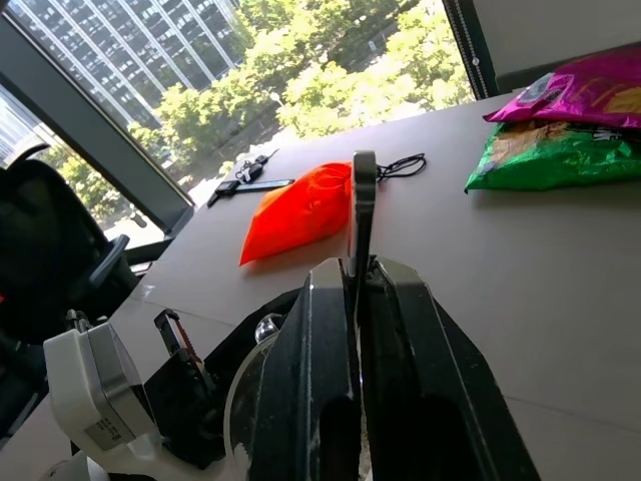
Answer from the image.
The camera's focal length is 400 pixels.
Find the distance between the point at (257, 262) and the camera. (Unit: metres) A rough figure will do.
Approx. 0.54m
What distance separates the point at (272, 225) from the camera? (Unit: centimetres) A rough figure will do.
Approx. 50cm
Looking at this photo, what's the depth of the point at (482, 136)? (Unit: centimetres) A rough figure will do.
Approx. 46cm
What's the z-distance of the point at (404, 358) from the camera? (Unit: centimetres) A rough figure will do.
Approx. 6cm
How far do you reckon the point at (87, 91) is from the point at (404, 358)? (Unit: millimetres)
Approx. 1597mm
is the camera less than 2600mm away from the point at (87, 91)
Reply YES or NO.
YES
